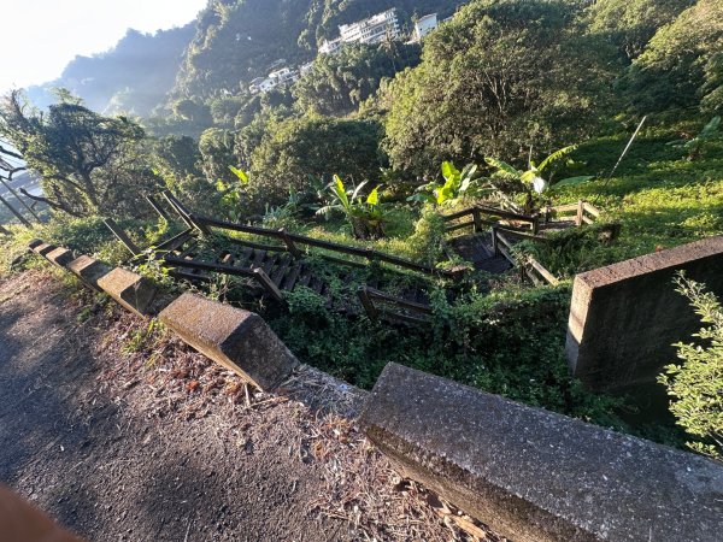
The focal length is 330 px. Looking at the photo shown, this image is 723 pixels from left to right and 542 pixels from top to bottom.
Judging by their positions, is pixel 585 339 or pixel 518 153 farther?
pixel 518 153

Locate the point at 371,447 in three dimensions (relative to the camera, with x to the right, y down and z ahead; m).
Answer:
(0.08, 1.38, 2.60)

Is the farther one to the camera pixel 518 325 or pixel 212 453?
pixel 518 325

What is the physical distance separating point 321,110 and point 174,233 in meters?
54.0

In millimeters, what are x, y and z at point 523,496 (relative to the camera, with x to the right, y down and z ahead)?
(734, 1023, 1509)

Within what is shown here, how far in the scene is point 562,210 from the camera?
918 cm

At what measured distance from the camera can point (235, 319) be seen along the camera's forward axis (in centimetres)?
292

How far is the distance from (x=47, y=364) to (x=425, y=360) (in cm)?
525

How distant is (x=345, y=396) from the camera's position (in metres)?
3.01

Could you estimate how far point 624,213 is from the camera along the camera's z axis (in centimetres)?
980

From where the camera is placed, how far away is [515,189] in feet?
42.1

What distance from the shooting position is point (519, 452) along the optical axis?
1649 mm

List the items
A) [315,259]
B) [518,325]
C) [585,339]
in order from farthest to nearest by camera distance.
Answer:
1. [315,259]
2. [518,325]
3. [585,339]

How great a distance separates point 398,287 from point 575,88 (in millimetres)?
11594

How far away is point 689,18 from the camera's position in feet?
49.3

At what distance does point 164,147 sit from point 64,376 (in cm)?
3971

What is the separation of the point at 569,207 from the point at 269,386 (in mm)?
9163

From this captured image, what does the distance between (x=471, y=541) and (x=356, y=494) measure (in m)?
0.80

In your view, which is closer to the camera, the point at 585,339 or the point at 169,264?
the point at 585,339

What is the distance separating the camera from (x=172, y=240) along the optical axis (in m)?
6.08

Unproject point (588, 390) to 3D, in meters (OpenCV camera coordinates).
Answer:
(3.11, 1.64, 4.56)

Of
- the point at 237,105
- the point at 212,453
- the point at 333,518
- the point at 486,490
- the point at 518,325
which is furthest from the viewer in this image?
the point at 237,105

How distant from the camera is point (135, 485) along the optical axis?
2.81 meters
